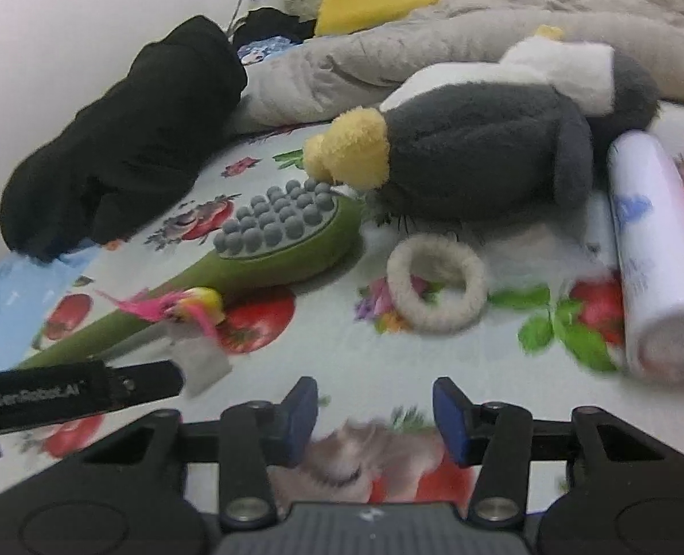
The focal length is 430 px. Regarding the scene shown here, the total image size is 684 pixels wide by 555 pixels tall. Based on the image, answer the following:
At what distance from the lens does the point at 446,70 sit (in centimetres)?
28.7

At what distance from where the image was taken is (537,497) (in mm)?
159

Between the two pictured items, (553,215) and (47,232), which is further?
(47,232)

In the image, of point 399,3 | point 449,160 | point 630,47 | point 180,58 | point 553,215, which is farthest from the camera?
point 399,3

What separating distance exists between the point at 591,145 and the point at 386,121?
159 mm

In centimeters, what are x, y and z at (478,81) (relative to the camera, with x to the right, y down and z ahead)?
(9.0, -13.4, 25.7)

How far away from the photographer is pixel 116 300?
0.41m

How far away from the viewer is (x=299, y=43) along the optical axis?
1.53 meters

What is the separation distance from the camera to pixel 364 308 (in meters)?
0.29

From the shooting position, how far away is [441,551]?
0.164 ft

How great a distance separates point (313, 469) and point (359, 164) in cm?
18.0

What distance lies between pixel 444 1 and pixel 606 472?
1.19 meters

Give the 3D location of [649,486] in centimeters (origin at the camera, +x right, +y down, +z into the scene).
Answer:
(5.3, 3.7, 5.4)

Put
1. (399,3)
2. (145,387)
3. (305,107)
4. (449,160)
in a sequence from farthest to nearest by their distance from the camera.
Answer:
(399,3)
(305,107)
(449,160)
(145,387)

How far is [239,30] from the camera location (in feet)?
5.50

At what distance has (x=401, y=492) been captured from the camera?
0.600 ft

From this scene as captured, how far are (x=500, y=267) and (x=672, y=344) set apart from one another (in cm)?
13.7

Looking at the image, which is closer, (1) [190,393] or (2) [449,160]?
(2) [449,160]

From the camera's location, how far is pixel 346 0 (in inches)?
58.19

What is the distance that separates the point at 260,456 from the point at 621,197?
268 millimetres

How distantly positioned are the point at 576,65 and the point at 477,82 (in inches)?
4.27

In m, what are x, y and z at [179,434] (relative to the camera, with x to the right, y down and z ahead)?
(-0.039, 0.036, 0.090)

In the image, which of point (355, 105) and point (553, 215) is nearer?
point (553, 215)
